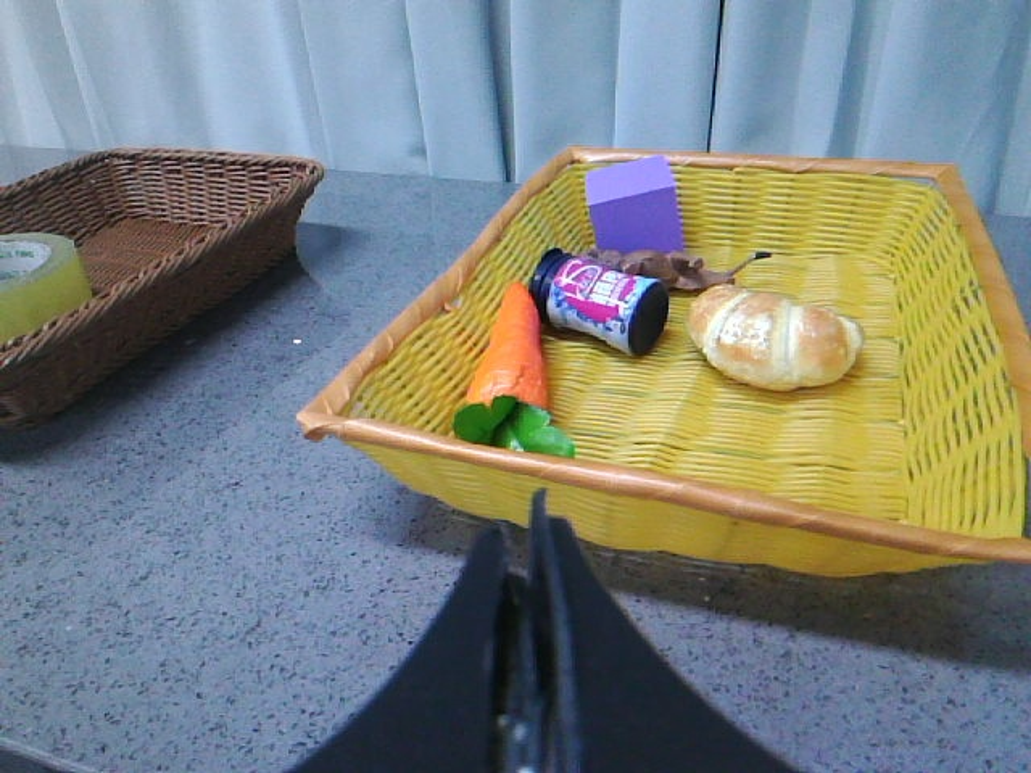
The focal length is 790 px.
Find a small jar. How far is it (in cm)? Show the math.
Position in the image: (582, 293)
Endpoints: (532, 279), (664, 323)
Size in the image = √((664 - 532)² + (323 - 279)²) = 139 px
Real size ≈ 8.7 cm
Distance = focal length · real size / size in the image = 790 · 8.7 / 139 = 49.4 cm
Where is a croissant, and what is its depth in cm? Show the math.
Position in the image: (770, 342)
Endpoints: (687, 316), (853, 365)
Size in the image = √((853 - 687)² + (365 - 316)²) = 173 px
Real size ≈ 9.4 cm
Distance = focal length · real size / size in the image = 790 · 9.4 / 173 = 42.9 cm
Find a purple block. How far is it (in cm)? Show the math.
Position in the image: (632, 194)
Endpoints: (592, 215), (675, 201)
Size in the image = √((675 - 592)² + (215 - 201)²) = 84 px
Real size ≈ 5.6 cm
Distance = focal length · real size / size in the image = 790 · 5.6 / 84 = 52.7 cm
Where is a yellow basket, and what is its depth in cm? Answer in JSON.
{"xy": [890, 467], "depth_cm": 38.7}
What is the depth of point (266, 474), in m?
0.419
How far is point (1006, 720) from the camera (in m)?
0.282
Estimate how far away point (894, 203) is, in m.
0.563
